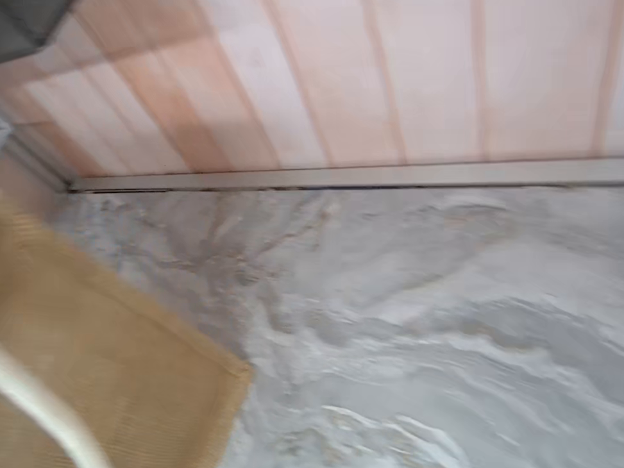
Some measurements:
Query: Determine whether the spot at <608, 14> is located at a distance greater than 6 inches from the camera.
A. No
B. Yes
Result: B. Yes
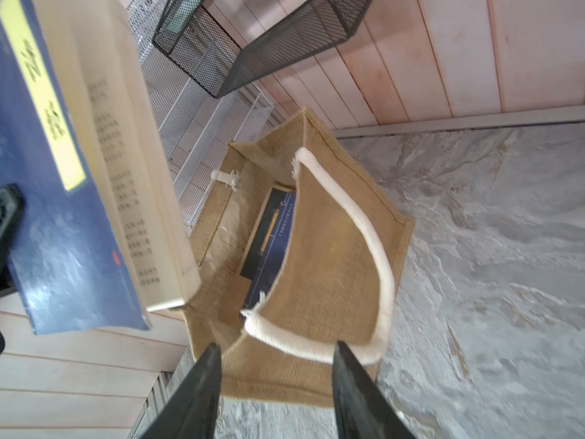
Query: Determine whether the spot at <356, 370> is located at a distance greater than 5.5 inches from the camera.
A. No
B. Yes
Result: A. No
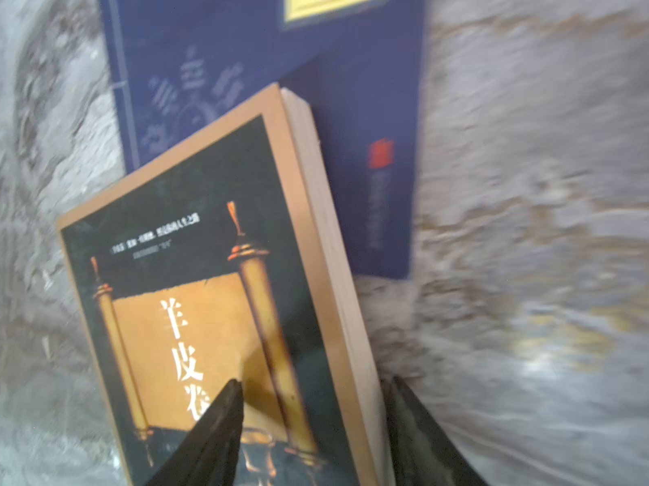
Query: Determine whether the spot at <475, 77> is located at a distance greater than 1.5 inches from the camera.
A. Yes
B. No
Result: A. Yes
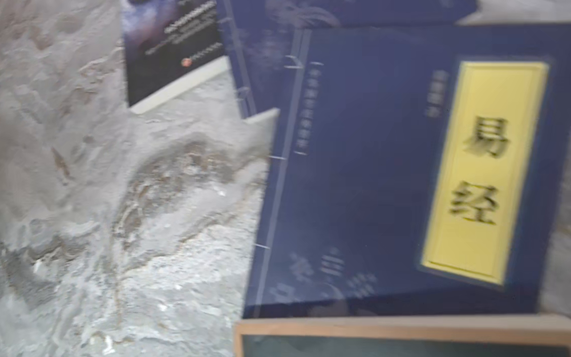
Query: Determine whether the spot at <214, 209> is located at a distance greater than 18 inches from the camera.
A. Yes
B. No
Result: B. No
